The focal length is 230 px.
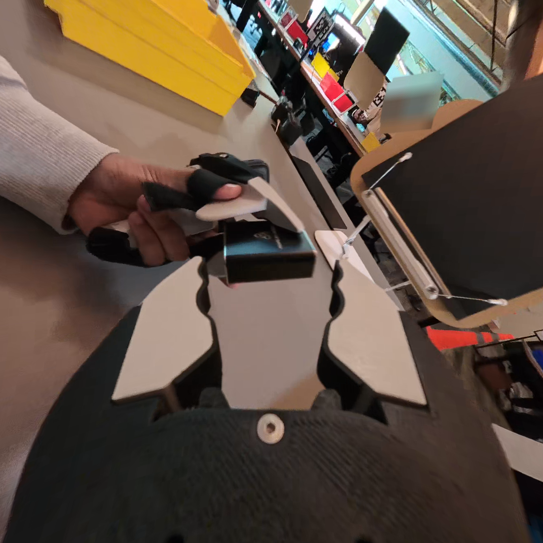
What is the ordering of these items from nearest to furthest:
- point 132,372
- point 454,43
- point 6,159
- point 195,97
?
point 132,372, point 6,159, point 195,97, point 454,43

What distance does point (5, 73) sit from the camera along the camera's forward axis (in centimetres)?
15.2

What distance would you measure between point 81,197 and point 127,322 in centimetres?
15.2

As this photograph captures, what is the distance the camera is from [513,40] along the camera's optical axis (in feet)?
10.062

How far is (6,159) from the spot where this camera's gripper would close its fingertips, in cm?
18.9

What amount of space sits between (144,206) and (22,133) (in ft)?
0.294

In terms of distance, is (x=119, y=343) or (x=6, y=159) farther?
(x=6, y=159)

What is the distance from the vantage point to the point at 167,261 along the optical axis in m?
0.198

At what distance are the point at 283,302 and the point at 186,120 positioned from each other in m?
0.364

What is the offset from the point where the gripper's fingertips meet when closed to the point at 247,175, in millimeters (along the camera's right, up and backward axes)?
(-18, 67, -30)

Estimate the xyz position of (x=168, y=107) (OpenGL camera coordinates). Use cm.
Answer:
(-17.5, 27.9, -38.9)

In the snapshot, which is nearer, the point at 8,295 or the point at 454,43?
the point at 8,295

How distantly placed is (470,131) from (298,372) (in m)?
0.467

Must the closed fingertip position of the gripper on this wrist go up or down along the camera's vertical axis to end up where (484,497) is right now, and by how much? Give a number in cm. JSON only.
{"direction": "down", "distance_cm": 5.1}

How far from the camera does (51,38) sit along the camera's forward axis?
0.296 meters

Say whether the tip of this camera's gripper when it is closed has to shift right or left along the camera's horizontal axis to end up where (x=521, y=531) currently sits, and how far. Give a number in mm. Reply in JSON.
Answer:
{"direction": "right", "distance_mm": 45}

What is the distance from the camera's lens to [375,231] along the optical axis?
2.431 metres

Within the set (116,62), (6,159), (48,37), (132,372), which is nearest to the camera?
(132,372)

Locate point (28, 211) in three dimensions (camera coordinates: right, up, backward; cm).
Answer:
(-18.7, 4.7, -17.6)

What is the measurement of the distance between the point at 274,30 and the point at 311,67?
580mm

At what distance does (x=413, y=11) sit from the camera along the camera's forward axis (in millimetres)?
4766

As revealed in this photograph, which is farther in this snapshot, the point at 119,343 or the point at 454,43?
the point at 454,43

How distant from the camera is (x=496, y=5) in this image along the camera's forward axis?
402.5cm

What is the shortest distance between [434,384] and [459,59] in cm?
778.9

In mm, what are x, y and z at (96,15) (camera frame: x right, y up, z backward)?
(-232, 339, -302)

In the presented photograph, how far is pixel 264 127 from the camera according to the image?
24.83 inches

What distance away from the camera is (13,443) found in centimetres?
13.2
